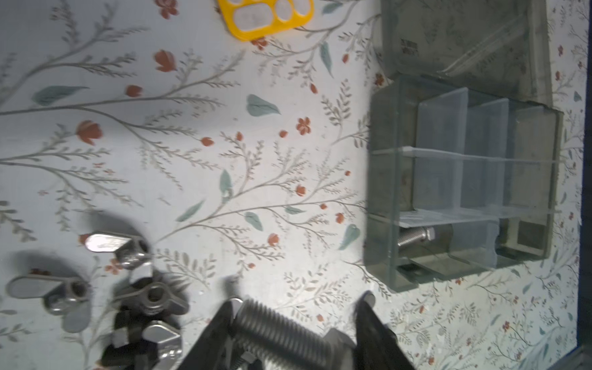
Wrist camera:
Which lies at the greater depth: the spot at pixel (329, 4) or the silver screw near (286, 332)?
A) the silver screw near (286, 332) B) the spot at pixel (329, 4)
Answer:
B)
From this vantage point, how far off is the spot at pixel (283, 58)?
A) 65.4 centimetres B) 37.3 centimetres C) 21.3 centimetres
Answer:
C)
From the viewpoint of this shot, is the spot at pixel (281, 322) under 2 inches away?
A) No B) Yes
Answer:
A)
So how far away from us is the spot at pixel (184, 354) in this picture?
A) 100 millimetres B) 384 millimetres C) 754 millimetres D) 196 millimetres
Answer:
D)
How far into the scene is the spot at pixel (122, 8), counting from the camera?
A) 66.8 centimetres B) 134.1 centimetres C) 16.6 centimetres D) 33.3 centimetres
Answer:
C)
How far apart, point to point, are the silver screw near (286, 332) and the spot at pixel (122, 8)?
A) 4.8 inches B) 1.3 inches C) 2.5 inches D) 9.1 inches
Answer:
D)
